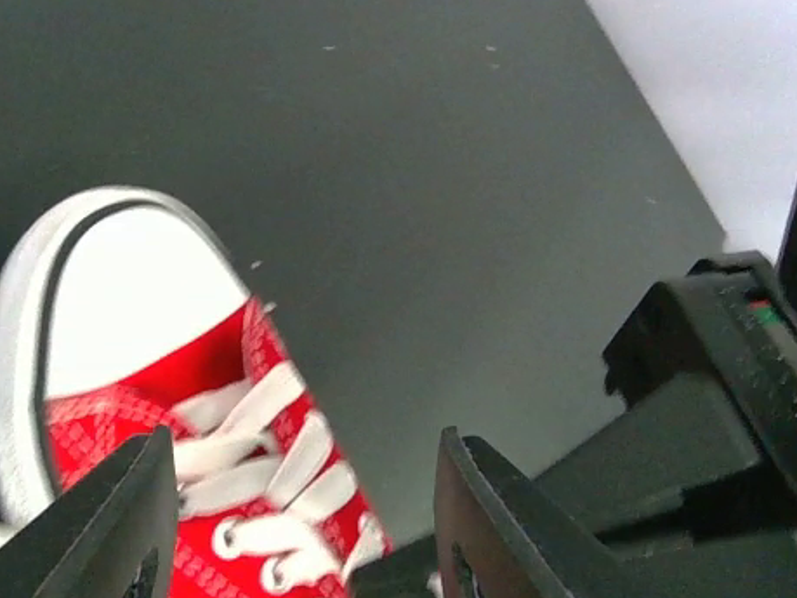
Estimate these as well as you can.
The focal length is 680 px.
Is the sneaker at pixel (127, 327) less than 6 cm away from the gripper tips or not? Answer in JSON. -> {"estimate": false}
